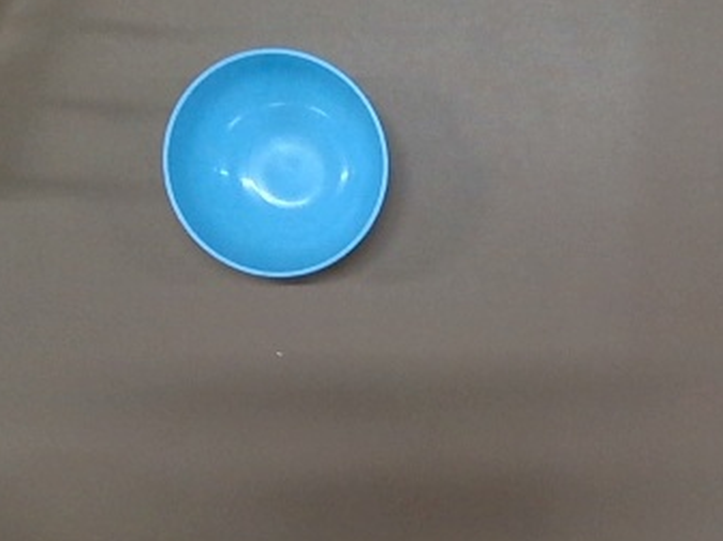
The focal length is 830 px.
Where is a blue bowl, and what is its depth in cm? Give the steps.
Location: (275, 144)
Edge pixels: (275, 50), (275, 275)
Apparent span = 275 - 50 = 225 px
Real span ≈ 13.5 cm
Depth = focal length * real span / apparent span = 830 * 13.5 / 225 = 49.8 cm
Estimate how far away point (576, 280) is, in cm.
56.0
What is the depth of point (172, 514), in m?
0.579
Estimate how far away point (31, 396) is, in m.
0.563
